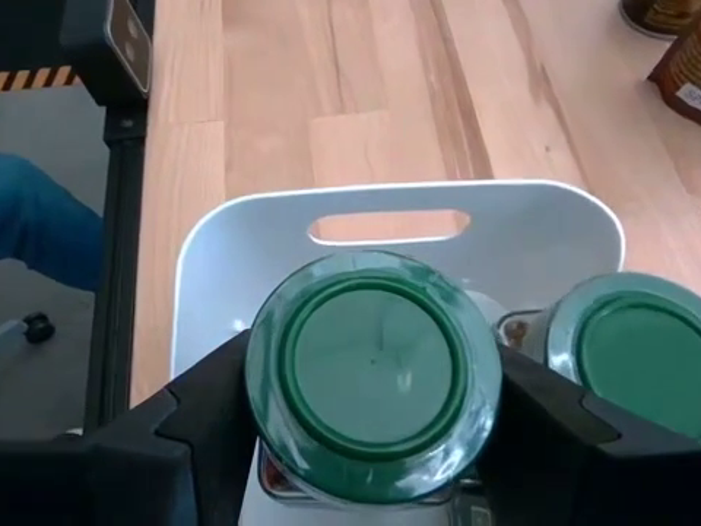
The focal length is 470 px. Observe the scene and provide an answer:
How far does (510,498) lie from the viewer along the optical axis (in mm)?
81

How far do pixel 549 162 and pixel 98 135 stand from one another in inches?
49.43

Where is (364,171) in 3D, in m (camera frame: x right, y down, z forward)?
(0.007, -0.048, 0.251)

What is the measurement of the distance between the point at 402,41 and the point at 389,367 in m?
0.261

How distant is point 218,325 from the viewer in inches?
6.84

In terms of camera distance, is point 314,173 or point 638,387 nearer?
point 638,387

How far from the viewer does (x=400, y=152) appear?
0.256 meters

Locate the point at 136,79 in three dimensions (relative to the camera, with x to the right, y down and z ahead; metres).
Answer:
(-0.115, -0.099, 0.246)

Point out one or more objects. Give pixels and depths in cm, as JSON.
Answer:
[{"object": "white tray", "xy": [212, 249], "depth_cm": 15.2}, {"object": "green-lidded jar", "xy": [374, 363], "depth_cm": 7.8}]

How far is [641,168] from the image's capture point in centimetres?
25.6

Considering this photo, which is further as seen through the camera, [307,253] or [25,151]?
[25,151]

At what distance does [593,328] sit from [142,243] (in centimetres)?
20.2

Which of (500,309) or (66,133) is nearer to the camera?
(500,309)

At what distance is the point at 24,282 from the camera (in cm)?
101.8

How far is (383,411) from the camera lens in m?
0.074

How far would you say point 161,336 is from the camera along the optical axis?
0.694ft

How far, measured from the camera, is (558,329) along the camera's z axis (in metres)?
0.103

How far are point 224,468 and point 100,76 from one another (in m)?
0.236
